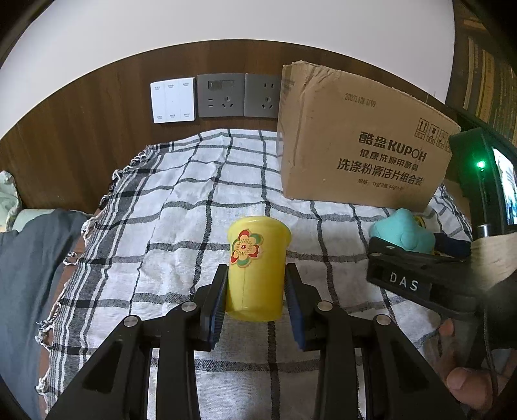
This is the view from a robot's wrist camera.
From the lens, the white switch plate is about 287 mm away.
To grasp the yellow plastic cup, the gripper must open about 30 mm.
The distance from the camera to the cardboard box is 169 mm.
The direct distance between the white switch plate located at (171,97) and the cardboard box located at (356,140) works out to 313 mm.
